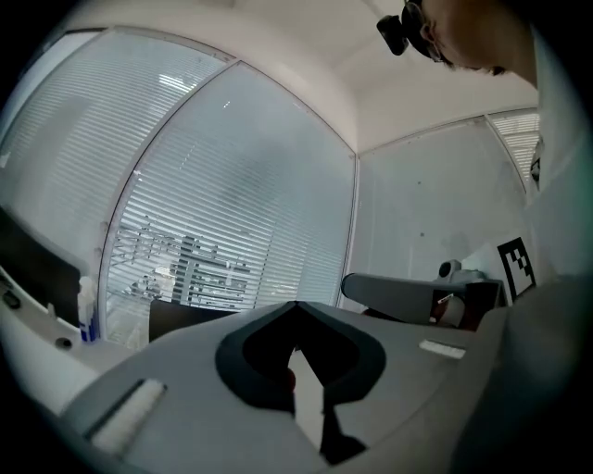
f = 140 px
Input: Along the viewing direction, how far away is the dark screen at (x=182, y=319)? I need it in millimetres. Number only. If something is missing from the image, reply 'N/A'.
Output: 356
